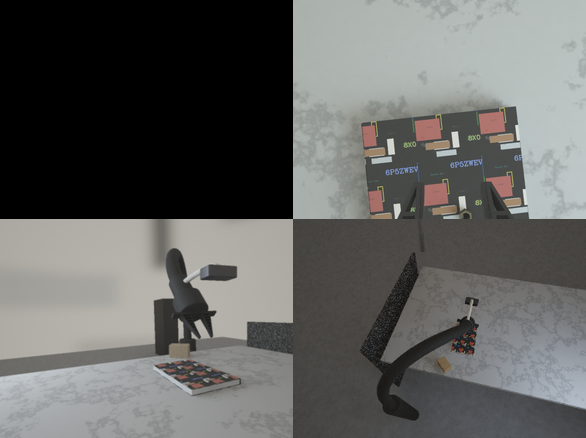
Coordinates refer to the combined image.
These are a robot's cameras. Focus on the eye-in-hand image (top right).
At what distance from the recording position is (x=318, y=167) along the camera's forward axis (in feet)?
0.74

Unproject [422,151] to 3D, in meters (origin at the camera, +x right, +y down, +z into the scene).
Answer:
(-0.015, 0.036, 0.214)

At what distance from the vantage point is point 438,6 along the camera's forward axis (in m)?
0.23

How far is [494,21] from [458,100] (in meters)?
0.08

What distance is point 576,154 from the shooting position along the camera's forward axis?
23.1cm

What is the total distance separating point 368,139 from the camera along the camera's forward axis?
21.4cm

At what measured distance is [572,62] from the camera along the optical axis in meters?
0.23

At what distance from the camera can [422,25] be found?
23.2 cm

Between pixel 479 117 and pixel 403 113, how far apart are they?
0.224ft

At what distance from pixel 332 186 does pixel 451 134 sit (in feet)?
0.38

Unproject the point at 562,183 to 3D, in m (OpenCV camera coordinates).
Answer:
(0.112, 0.068, 0.230)

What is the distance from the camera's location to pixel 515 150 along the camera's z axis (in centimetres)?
21.6

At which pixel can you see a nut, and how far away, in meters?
(464, 211), 0.208 meters

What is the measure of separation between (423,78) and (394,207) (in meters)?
0.12

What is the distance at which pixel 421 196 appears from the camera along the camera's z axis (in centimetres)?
11.2
